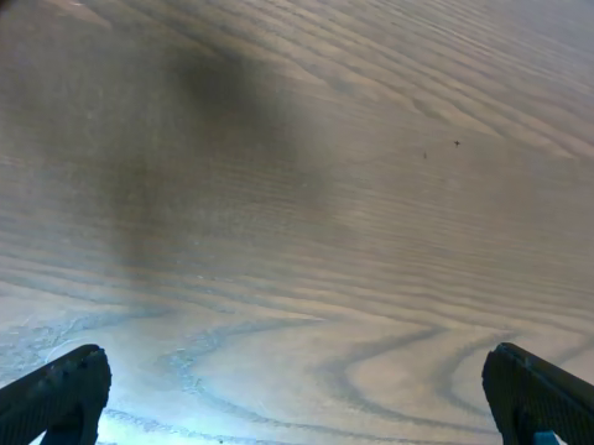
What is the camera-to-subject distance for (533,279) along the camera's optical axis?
37.1 cm

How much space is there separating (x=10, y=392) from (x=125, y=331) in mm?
195

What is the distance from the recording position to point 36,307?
23.5 centimetres

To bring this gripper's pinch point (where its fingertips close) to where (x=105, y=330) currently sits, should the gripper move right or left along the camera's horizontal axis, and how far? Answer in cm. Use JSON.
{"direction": "left", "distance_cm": 11.7}

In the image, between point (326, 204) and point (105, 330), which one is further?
point (326, 204)

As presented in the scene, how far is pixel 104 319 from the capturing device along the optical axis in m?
0.247

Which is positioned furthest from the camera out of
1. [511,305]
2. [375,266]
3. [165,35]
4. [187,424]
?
[511,305]

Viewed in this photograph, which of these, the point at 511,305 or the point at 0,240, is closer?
the point at 0,240

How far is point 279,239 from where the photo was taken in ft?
0.956

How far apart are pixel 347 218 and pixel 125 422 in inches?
7.98

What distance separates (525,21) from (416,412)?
39.4 centimetres

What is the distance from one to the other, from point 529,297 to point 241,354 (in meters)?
0.269

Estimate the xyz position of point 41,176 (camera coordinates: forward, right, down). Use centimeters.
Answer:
(24.4, -15.6, -2.8)

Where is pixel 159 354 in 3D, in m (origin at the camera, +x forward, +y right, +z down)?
(0.255, -0.088, 0.084)

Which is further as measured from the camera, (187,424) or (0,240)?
(187,424)

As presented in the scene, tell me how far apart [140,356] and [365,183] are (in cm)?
20.4

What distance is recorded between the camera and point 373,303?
311 mm

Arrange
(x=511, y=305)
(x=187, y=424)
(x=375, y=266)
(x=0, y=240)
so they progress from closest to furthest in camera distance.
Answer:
(x=0, y=240) → (x=187, y=424) → (x=375, y=266) → (x=511, y=305)

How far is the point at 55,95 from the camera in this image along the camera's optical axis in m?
0.251

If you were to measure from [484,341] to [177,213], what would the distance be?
27.6 centimetres

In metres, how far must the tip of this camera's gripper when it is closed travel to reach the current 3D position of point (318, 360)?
0.207

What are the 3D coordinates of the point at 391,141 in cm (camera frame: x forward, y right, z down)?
(33.4, 7.9, -6.7)

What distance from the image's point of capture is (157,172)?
268mm

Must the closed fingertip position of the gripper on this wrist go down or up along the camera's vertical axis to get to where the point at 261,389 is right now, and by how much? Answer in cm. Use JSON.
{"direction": "down", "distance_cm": 8.1}

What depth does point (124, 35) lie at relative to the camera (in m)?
0.270

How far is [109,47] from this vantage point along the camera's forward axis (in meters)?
0.266

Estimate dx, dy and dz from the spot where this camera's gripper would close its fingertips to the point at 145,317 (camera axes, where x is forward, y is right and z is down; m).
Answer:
(0.160, -0.096, 0.026)
